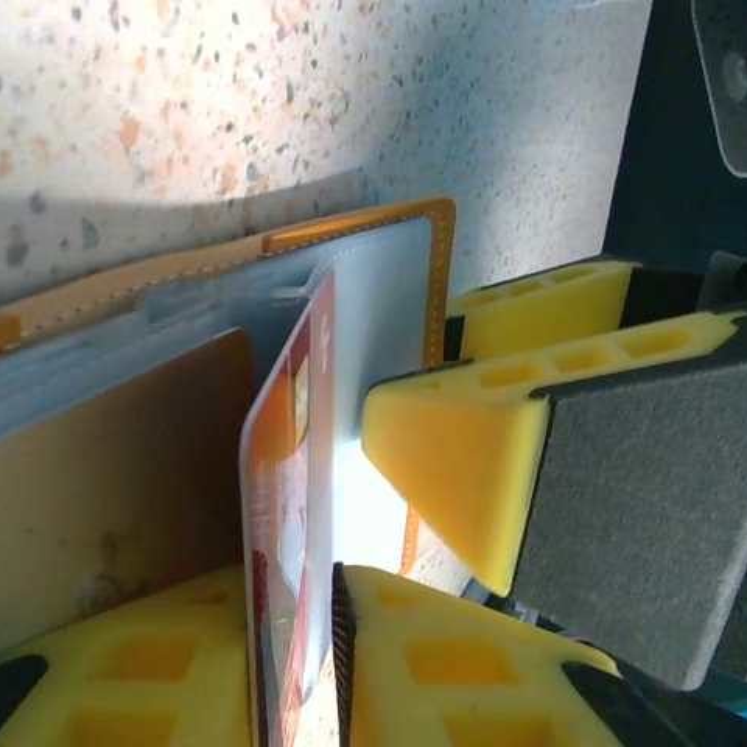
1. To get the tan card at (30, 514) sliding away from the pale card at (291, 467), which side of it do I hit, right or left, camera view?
right
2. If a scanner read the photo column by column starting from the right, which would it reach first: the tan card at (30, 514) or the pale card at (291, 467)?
the pale card
